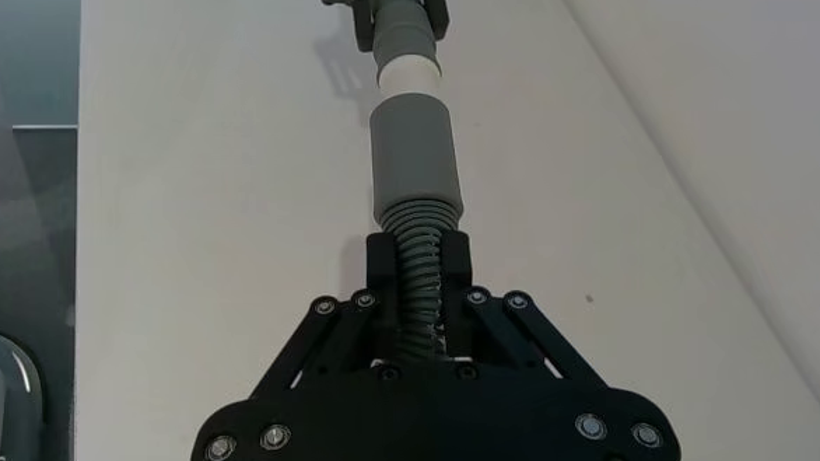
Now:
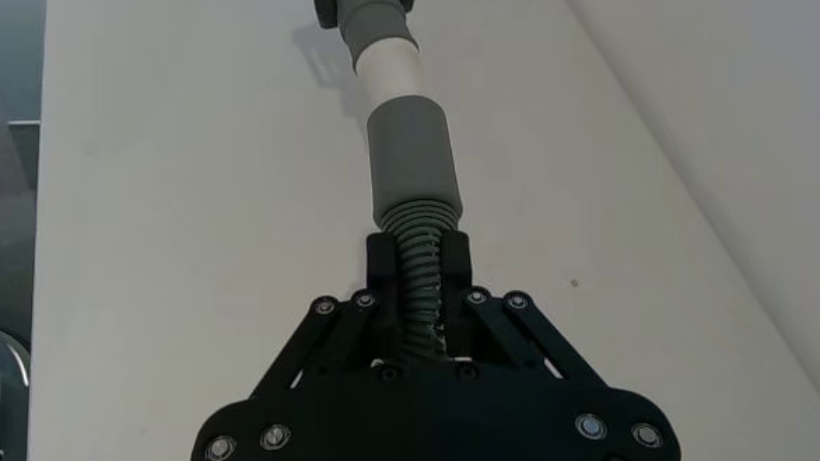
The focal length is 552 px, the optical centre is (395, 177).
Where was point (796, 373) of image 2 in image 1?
[795, 381]
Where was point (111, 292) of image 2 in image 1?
[141, 296]
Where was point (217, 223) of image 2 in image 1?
[241, 230]
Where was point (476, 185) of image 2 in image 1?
[487, 196]
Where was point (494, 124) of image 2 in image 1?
[504, 136]
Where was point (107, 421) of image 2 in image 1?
[140, 421]
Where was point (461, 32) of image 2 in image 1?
[470, 47]
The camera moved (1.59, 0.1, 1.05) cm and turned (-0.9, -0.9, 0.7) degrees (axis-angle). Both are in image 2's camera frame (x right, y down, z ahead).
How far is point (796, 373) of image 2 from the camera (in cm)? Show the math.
Same point in image 1: (795, 381)
Lens distortion: small
Without the rotation = (795, 381) rotated by (0.9, 0.9, -0.7) degrees = (809, 369)
Parallax in x = 809 - 796 = 13 px
Pixels from centre = 809 - 395 = 414 px
Depth = (focal length * move right - pixels from centre * move ahead) / parallax = (552 * 1.59 - 414 * 1.05) / 13 = (877.68 - 434.7) / 13 = 442.98 / 13 = 34.1 cm
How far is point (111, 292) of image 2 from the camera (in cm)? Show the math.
Same point in image 1: (141, 296)
Lens distortion: small
Without the rotation = (141, 296) rotated by (0.9, 0.9, -0.7) degrees = (154, 289)
Parallax in x = 154 - 111 = 43 px
Pixels from centre = 154 - 395 = -241 px
Depth = (focal length * move right - pixels from centre * move ahead) / parallax = (552 * 1.59 - (-241) * 1.05) / 43 = (877.68 - (-253.05)) / 43 = 1130.73 / 43 = 26.3 cm
